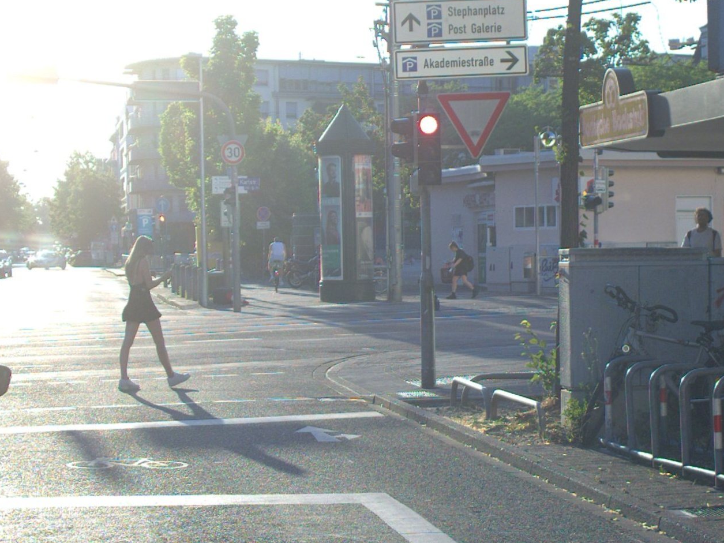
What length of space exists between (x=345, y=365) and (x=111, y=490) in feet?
45.5

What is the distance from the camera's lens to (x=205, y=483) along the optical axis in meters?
13.4

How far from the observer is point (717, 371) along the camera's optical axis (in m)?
13.3

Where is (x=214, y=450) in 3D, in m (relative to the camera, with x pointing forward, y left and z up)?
(15.64, 1.16, -1.41)

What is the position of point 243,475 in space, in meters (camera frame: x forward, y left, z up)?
(13.93, 0.83, -1.43)

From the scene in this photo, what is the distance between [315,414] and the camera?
19353mm

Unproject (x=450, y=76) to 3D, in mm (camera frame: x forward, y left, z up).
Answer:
(22064, -988, 2157)

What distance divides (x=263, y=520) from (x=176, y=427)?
6199 millimetres

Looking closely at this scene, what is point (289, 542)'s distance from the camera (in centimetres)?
1067

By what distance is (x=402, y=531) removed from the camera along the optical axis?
11.3m

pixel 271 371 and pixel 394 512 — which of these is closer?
pixel 394 512

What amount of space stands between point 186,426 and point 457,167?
169 ft

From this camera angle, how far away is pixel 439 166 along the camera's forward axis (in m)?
78.1

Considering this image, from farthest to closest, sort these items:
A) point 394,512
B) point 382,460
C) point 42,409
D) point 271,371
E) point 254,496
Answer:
point 271,371 → point 42,409 → point 382,460 → point 254,496 → point 394,512

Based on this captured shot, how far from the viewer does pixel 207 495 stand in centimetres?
1280

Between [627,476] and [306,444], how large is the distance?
3.75 m

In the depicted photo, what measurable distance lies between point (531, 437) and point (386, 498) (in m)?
3.74

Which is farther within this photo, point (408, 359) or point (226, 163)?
point (226, 163)

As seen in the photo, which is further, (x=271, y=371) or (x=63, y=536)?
(x=271, y=371)

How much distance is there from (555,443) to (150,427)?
4049 millimetres

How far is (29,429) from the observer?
17.5 metres

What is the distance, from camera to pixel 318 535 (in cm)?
1099

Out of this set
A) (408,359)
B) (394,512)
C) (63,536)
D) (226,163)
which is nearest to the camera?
(63,536)
